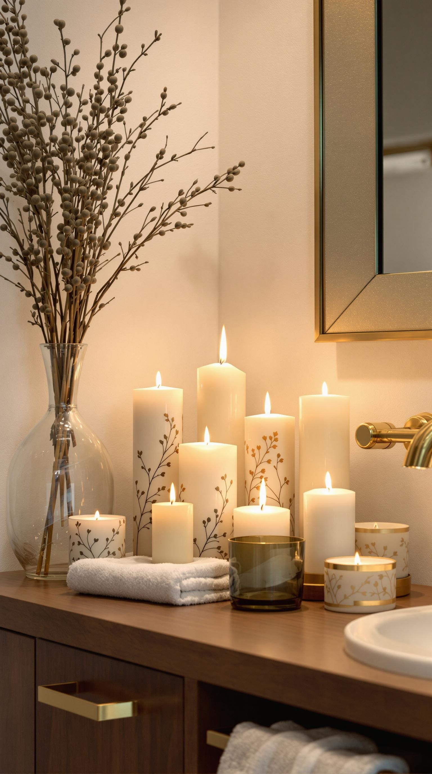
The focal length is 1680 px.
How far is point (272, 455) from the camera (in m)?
2.438
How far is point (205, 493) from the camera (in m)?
2.406
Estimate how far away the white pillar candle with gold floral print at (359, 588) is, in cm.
221.8
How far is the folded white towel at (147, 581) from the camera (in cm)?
227.7
